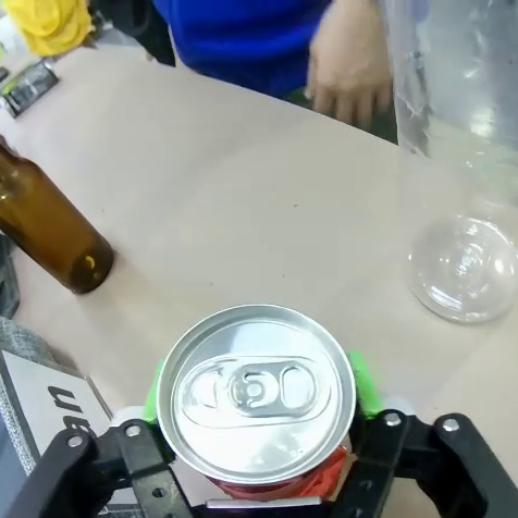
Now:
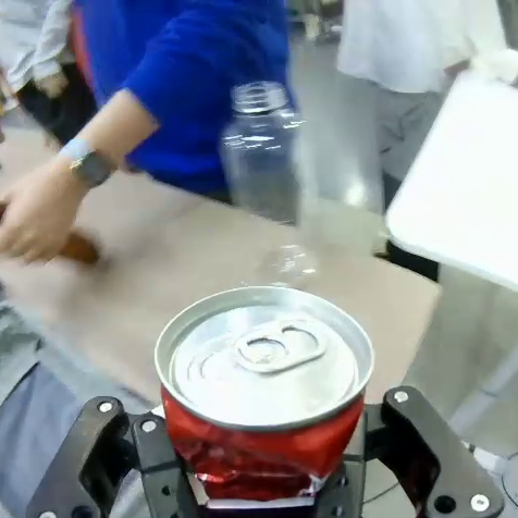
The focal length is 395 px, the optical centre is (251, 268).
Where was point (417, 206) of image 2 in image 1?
out of view
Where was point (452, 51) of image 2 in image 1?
out of view
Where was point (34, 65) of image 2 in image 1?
out of view
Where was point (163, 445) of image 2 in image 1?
on the gripper
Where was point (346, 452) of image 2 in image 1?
on the gripper
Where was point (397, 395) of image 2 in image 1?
on the gripper
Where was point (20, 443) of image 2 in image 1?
out of view
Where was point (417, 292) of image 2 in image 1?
out of view
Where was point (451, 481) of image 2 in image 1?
on the gripper
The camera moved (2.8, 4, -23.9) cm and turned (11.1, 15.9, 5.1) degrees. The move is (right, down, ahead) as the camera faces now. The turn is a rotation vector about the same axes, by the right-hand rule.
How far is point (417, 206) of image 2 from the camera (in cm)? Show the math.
Match in image 1: out of view, so can't triangulate
Depth ≈ 53.2 cm
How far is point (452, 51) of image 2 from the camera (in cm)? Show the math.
Match in image 1: out of view, so can't triangulate
Depth ≈ 83.1 cm
